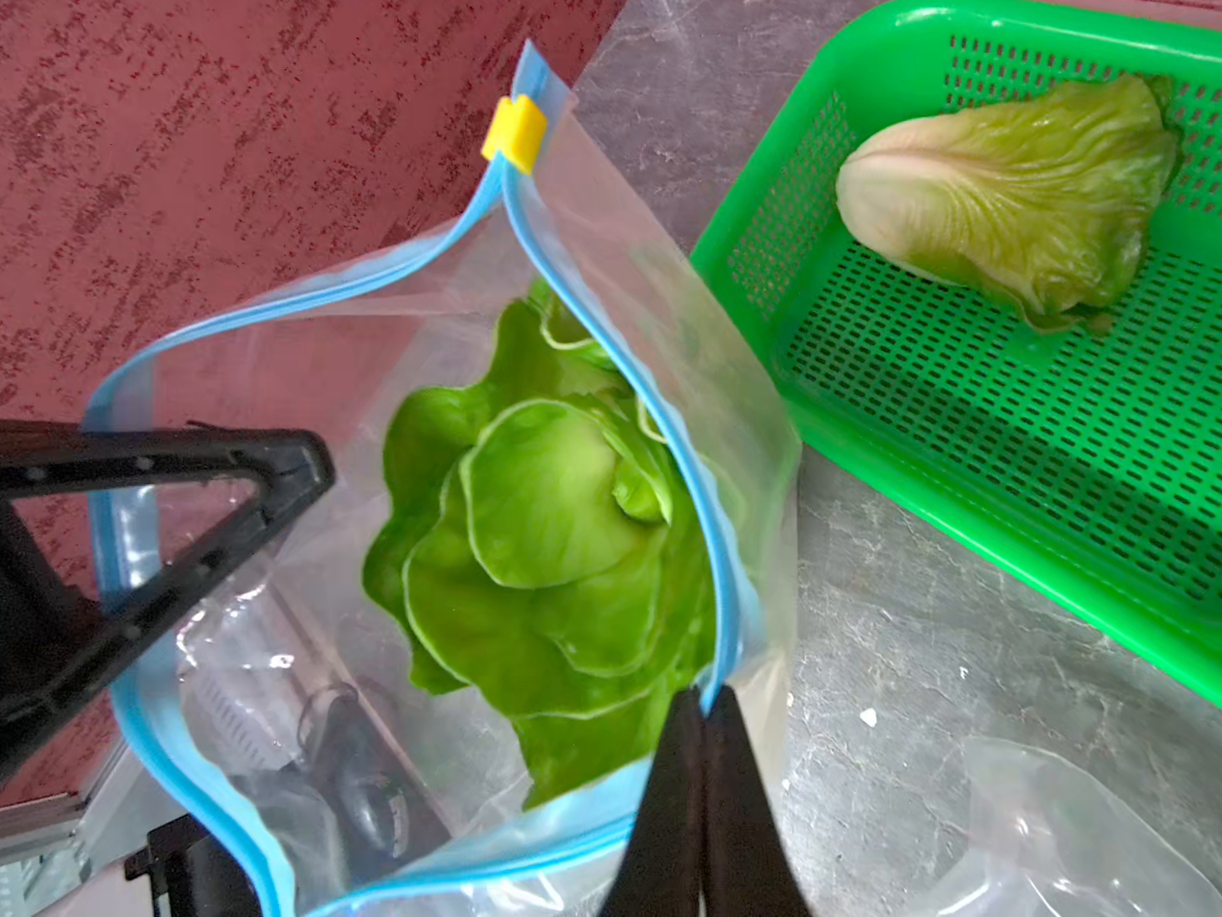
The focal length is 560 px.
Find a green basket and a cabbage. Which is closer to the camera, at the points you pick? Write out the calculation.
Green basket: pixel (1050, 476), depth ≈ 33.0 cm
Cabbage: pixel (1017, 195), depth ≈ 29.3 cm
Comparison: 29.3 < 33.0
Closer to the camera: cabbage
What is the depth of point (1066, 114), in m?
0.291
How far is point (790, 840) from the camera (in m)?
0.330
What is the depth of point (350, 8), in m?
0.451
